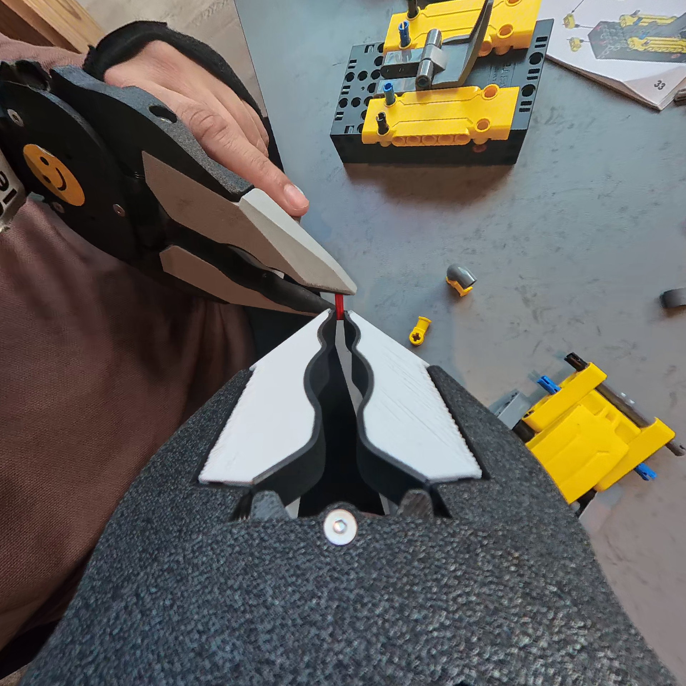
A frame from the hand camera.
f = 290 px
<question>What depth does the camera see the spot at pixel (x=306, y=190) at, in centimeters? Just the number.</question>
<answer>20.2</answer>
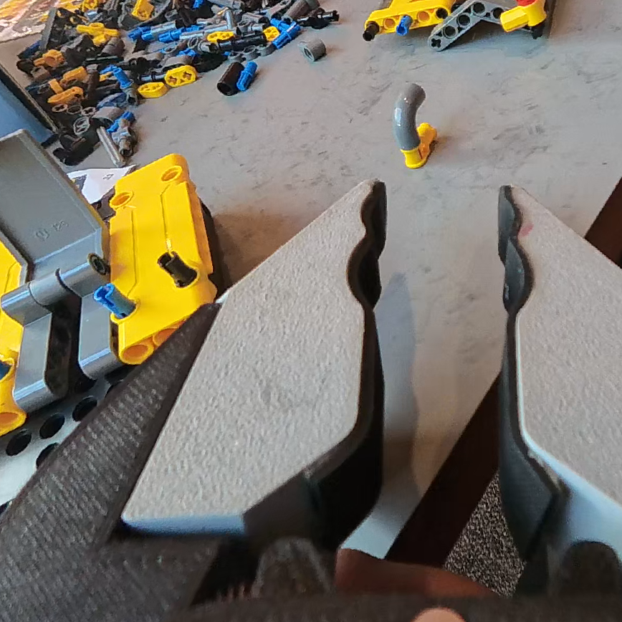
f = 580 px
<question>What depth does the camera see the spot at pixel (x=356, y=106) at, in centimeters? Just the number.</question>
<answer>22.8</answer>
